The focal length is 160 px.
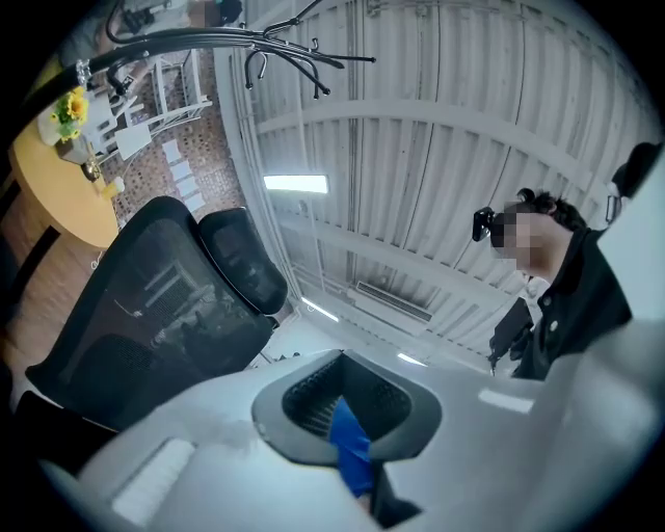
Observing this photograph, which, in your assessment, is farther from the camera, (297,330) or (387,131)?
(297,330)

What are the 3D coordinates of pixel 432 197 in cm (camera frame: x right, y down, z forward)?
(94.4, -68.0, 130.2)

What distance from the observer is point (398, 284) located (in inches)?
86.51

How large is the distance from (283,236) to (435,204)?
2.557 metres

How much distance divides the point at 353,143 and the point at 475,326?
286.1cm

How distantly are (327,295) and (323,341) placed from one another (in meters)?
1.310

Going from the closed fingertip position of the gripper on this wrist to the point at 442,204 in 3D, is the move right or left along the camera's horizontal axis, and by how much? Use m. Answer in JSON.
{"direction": "right", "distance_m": 1.021}

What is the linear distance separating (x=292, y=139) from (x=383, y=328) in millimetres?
3345

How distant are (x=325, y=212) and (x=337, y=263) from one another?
34.90 inches

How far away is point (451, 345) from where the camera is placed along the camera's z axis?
2187mm

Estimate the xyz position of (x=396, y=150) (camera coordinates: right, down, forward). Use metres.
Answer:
(0.583, -1.125, 1.231)

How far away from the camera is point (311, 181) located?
4.628 ft

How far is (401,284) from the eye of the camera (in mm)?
2164

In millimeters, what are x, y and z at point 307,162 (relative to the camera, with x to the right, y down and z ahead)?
(-313, -1182, 1548)

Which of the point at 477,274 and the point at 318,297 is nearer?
the point at 477,274

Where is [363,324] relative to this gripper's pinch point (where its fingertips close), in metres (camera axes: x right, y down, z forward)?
(0.590, 1.154, 3.094)

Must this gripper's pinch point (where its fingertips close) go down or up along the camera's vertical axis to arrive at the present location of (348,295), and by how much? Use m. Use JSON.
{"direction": "down", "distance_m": 0.418}

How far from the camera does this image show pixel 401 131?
1.087m

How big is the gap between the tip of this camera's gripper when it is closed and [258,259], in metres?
0.392

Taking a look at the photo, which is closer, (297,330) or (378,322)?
(378,322)

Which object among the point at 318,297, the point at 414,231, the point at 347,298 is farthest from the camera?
the point at 318,297

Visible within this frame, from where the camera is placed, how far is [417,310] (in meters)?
2.006

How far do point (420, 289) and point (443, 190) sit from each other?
1319mm

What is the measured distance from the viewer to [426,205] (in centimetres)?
138.0

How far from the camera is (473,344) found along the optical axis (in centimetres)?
192.8

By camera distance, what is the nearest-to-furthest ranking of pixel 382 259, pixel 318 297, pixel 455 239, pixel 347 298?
pixel 455 239, pixel 382 259, pixel 347 298, pixel 318 297

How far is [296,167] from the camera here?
1823mm
